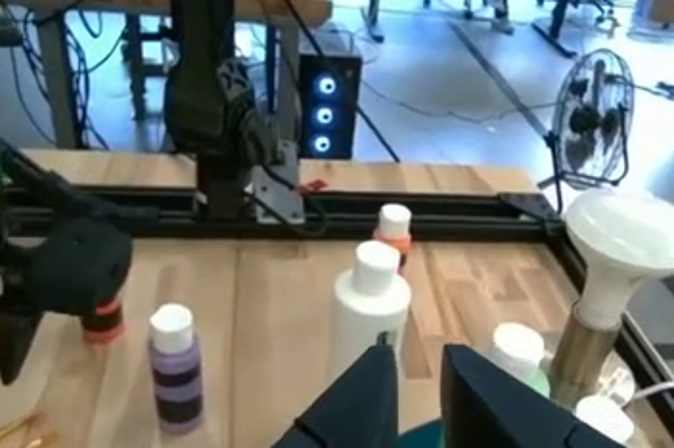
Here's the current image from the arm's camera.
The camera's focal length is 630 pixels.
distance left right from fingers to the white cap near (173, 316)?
left 140 millimeters

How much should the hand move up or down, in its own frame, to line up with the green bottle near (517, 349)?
down 96 millimeters

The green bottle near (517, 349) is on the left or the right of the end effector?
right

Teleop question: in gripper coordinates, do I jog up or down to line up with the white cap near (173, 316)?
down

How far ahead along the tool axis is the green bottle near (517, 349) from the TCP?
~191 millimeters

